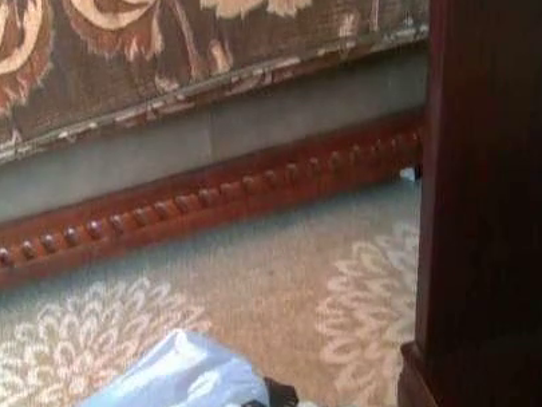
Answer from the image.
The spot at (x=51, y=86) appears at a camera distance of 58.4 cm.
The straight-line distance between the spot at (x=319, y=330) and the spot at (x=67, y=330) is 44.2 cm.
From where the picture was taken, the spot at (x=51, y=123) is about 59.7 cm away.
The spot at (x=4, y=15) appears at a camera distance of 56.1 cm.
In the real scene, the spot at (x=51, y=123) and the spot at (x=51, y=86) are separated by 3.9 cm, point to point.
From the viewpoint of this photo, the spot at (x=335, y=22) is 64.4 cm away.
The z-distance from the camera to the spot at (x=319, y=330) is 66.8 cm.
